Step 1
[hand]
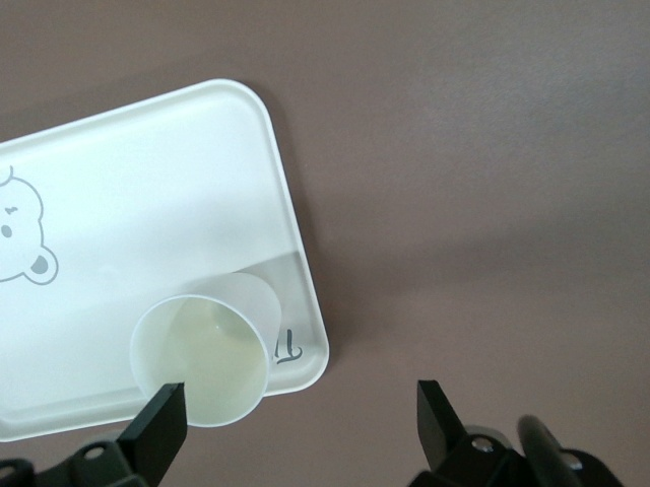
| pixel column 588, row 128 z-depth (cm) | 24.5 |
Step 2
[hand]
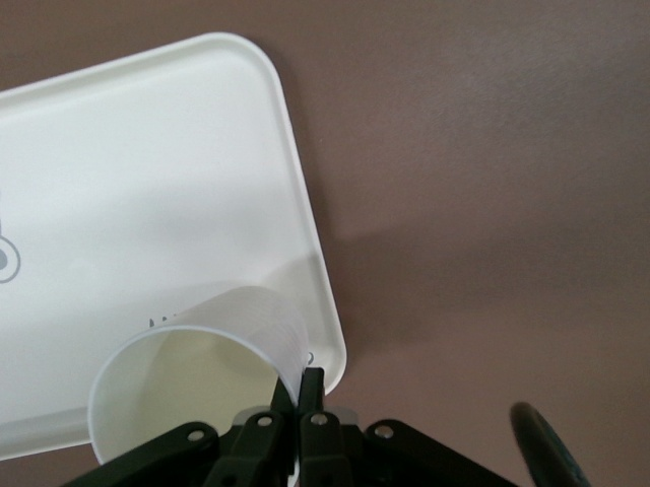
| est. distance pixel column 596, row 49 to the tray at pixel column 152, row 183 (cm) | 25.9 |
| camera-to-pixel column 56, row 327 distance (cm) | 25.7 |
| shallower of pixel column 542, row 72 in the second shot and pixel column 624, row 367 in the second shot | pixel column 542, row 72 in the second shot |
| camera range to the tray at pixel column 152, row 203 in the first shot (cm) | 28.0 |
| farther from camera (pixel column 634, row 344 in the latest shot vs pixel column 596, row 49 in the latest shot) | pixel column 634, row 344 in the latest shot |
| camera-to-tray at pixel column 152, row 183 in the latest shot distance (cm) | 23.3 |
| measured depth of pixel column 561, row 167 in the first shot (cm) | 25.1 |
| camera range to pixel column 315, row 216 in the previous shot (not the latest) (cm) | 27.2 |
